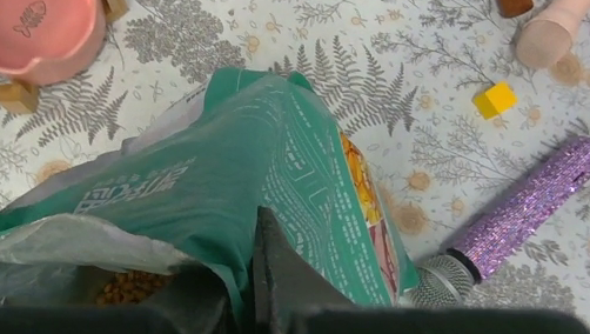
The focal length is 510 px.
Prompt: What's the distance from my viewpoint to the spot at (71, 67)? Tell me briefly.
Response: 42.7cm from the camera.

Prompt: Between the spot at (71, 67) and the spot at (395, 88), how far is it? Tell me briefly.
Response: Around 31.0cm, point to point.

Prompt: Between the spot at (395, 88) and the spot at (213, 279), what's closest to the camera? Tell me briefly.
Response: The spot at (213, 279), I think.

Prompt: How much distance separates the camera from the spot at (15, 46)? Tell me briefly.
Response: 43.0cm.

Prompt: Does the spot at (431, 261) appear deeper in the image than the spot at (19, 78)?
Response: yep

